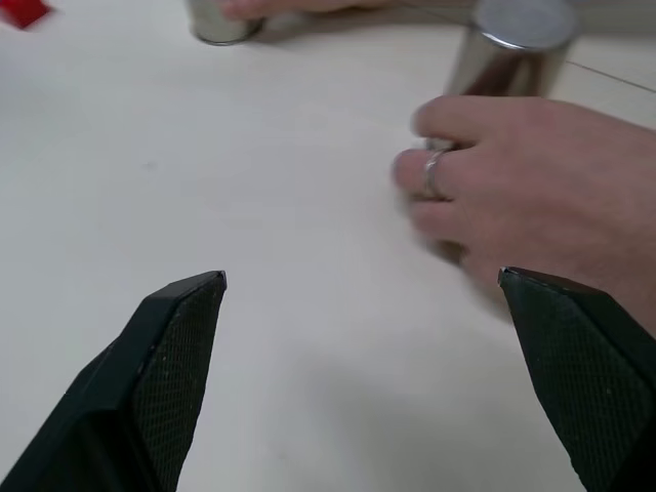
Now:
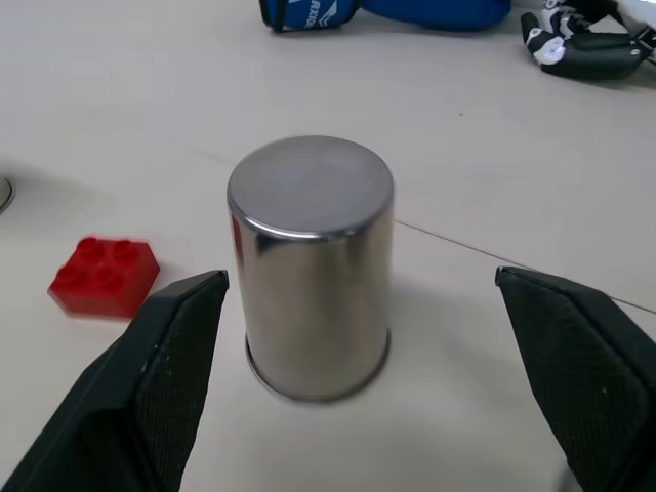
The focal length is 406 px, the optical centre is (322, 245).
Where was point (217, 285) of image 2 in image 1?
on the gripper
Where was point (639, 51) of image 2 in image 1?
out of view
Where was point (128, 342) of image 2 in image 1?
on the gripper
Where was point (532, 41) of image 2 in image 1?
out of view
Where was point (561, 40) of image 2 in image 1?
out of view
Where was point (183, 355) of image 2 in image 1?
on the gripper
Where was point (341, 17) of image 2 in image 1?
out of view
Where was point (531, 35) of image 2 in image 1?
out of view
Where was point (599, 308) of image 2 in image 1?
on the gripper
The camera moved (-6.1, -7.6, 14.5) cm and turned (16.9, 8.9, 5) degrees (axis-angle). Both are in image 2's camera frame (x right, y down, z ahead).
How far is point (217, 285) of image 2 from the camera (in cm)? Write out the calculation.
In image 1: it moves with the camera, so can't triangulate
Estimated depth: about 9.4 cm
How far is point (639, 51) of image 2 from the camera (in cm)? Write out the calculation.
In image 1: out of view, so can't triangulate
Estimated depth: about 31.1 cm
